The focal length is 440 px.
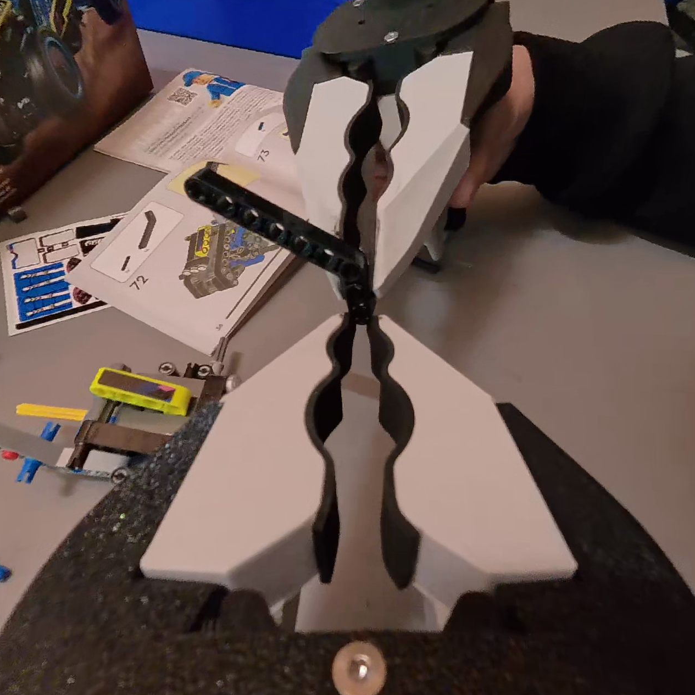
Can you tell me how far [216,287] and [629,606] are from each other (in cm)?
22.7

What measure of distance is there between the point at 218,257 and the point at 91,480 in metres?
0.130

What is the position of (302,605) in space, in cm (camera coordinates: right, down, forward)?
(-1.6, 9.5, 15.7)

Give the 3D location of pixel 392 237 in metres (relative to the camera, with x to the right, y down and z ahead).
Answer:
(0.014, -0.033, 0.139)

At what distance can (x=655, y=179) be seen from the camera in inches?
10.28

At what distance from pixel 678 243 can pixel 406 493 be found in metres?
0.307

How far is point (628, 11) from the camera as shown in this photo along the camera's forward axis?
24.22 inches

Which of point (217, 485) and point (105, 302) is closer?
point (217, 485)

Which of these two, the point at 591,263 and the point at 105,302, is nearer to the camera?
the point at 105,302

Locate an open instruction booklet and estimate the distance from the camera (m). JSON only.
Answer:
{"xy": [189, 273], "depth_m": 0.251}

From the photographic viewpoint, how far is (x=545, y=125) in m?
0.249

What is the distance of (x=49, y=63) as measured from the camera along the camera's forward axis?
0.971 ft

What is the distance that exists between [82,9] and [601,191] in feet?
1.163

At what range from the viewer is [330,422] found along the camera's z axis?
0.105 metres

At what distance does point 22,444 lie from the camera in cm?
16.6

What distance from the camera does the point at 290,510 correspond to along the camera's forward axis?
7.2cm

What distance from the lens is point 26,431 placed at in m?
0.199
